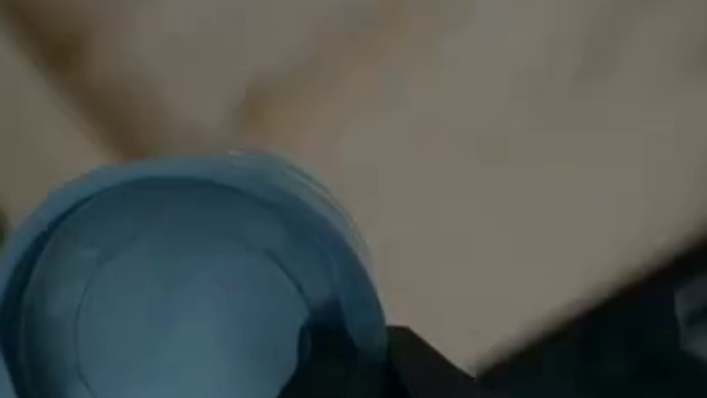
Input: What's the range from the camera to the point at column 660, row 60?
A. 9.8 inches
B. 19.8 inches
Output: A
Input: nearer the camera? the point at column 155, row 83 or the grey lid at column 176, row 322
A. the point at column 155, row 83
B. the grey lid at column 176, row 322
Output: B
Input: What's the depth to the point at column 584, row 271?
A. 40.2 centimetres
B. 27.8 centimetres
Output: B
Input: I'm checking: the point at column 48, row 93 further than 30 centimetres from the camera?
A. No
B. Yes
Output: A
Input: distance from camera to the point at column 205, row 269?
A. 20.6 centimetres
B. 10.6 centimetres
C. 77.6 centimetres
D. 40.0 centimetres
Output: B
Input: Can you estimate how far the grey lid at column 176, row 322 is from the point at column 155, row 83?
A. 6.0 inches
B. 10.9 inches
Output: A
